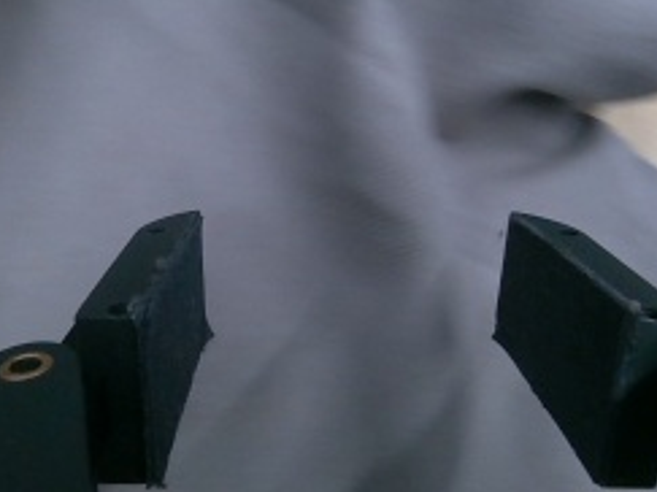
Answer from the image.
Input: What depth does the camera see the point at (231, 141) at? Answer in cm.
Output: Roughly 14.7 centimetres from the viewpoint.
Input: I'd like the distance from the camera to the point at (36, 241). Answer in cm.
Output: Around 13.8 centimetres.
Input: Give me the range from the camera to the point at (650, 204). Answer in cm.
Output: That's 16.1 centimetres.
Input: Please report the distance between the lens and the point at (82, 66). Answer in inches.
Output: It's roughly 6.5 inches from the lens.
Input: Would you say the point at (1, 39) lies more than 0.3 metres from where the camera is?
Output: No
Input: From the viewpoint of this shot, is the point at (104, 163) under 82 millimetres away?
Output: No
